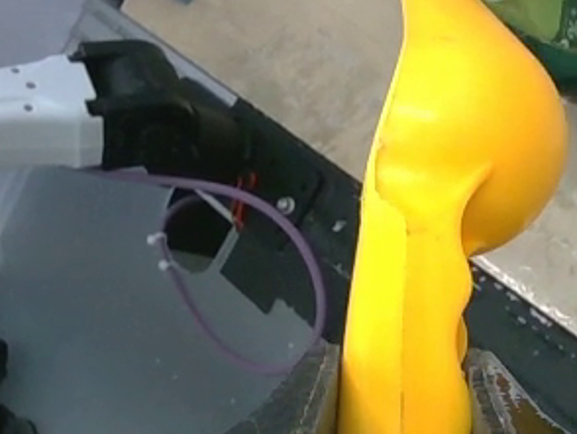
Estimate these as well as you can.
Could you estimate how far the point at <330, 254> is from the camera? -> 58.7cm.
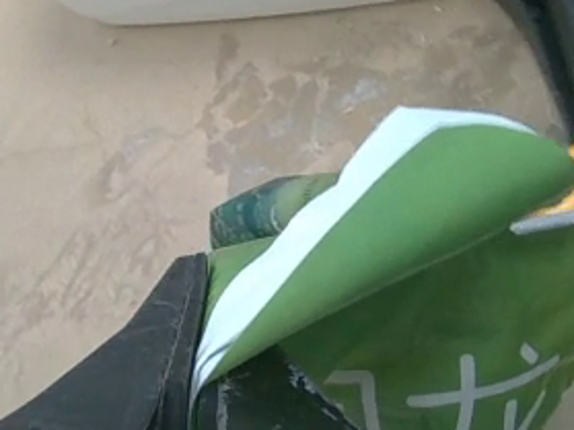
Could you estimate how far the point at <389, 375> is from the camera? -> 14.6cm.
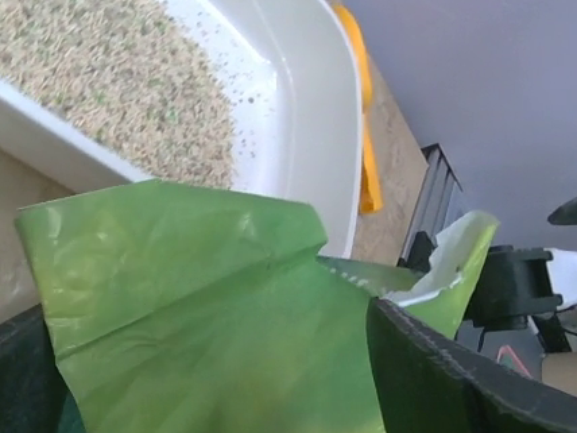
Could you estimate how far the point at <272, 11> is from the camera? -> 48.5cm.
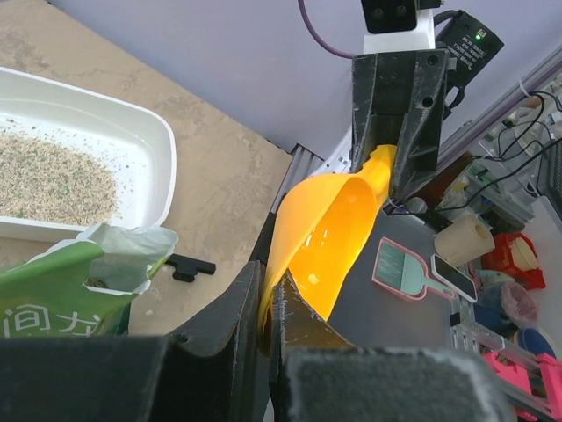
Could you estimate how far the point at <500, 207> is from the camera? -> 134.5cm.
